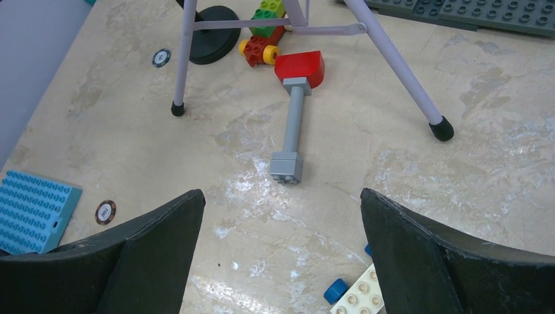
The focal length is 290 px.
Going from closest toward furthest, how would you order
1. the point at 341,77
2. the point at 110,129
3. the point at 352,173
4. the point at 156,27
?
1. the point at 352,173
2. the point at 341,77
3. the point at 110,129
4. the point at 156,27

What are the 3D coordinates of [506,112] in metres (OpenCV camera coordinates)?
(0.245, -0.053, 0.308)

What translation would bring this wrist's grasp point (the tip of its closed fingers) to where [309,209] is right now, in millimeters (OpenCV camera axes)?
(35, 33, 198)

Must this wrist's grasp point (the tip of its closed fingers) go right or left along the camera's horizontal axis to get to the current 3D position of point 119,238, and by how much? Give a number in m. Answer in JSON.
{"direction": "left", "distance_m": 0.046}

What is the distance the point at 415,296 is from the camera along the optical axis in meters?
0.088

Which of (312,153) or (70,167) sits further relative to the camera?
(70,167)

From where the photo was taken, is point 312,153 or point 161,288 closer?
point 161,288

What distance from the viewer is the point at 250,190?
380 millimetres

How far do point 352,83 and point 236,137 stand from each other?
0.179 metres

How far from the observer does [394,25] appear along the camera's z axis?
0.389m

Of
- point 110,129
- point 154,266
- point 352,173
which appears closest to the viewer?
point 154,266

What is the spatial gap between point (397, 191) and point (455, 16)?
22.9cm

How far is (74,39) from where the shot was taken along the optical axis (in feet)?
2.295

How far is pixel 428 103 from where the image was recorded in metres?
0.292

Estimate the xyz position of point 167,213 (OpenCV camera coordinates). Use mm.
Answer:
(-43, 20, 105)

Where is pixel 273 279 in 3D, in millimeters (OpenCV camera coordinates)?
(-11, 139, 334)

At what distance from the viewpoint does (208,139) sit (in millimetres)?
431

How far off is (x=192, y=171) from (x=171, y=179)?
0.123ft

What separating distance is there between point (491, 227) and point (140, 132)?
50.9 cm

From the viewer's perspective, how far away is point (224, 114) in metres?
0.437

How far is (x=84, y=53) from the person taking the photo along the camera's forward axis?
623 mm

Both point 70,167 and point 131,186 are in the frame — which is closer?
point 131,186

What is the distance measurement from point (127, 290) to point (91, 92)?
622 mm

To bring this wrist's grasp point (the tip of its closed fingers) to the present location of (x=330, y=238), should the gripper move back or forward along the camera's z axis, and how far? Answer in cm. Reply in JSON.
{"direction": "forward", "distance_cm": 17.9}

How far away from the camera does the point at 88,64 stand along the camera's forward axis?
1.986ft

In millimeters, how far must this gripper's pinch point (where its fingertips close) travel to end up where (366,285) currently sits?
177

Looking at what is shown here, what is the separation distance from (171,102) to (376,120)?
0.337 metres
